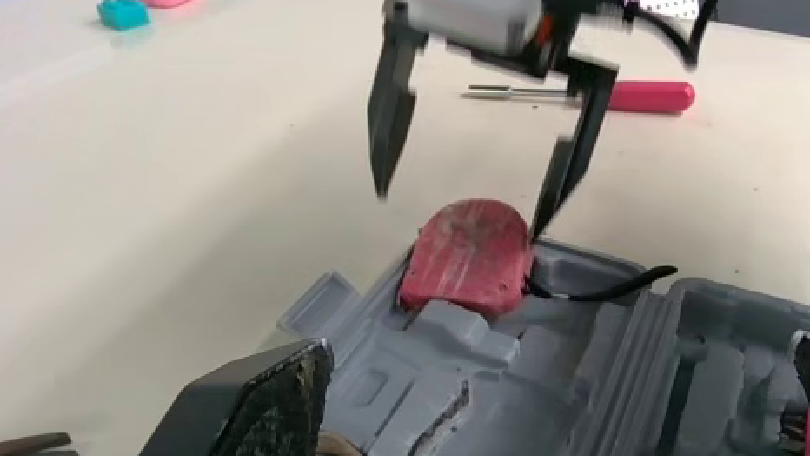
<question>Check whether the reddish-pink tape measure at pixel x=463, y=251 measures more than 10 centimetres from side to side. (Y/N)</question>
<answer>N.</answer>
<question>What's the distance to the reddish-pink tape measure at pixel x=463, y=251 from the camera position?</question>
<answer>33.2 centimetres.</answer>
